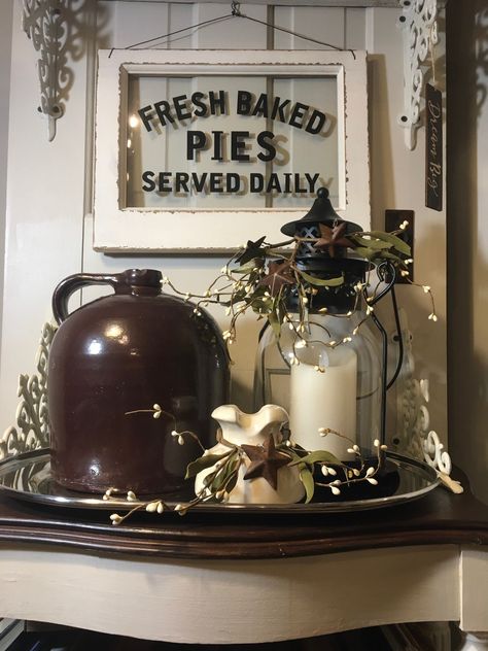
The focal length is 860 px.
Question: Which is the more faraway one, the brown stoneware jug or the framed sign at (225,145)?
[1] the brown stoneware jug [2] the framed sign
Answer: 2

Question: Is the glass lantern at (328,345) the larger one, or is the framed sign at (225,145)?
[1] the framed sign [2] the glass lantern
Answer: 1

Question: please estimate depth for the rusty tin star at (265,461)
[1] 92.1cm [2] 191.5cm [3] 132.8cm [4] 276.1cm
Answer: 1

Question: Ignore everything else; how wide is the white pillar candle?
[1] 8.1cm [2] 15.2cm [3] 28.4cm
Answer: 1

